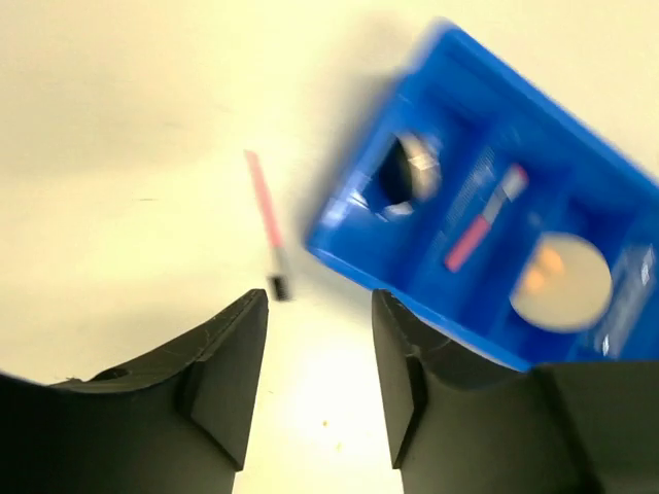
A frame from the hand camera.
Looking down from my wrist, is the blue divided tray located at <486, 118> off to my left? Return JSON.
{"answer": false}
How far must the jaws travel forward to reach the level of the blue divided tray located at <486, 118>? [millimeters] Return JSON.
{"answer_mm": 220}
